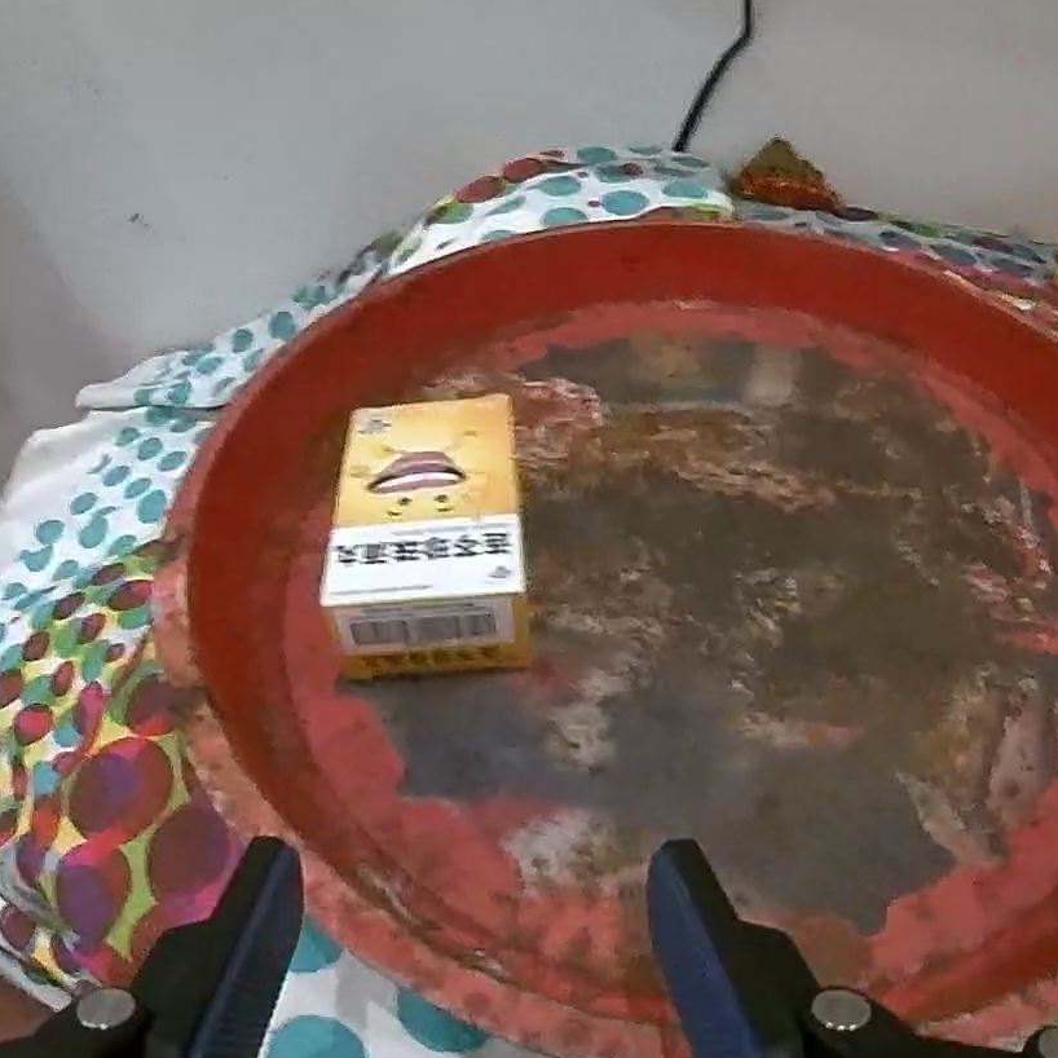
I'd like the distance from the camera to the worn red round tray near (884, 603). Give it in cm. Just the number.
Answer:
20.9
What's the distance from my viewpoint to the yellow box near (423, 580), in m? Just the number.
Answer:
0.194
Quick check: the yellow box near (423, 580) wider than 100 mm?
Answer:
No.
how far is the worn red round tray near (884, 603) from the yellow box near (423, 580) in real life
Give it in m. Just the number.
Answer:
0.132
